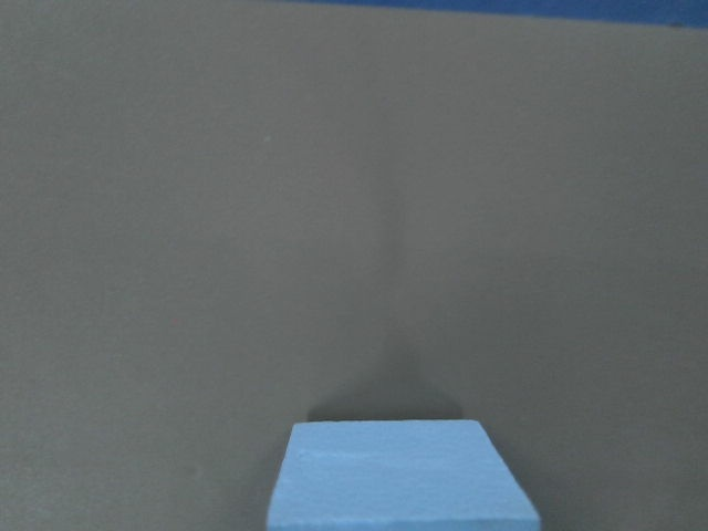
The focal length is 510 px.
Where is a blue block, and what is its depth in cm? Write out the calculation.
Location: (372, 475)
Edges: (280, 475), (511, 475)
Size in the image = 511 - 280 = 231 px
Real size: about 5.7 cm
Depth = focal length * real size / size in the image = 510 * 5.7 / 231 = 12.6 cm
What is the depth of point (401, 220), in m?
0.19
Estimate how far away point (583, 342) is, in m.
0.19
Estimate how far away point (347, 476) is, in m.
0.13
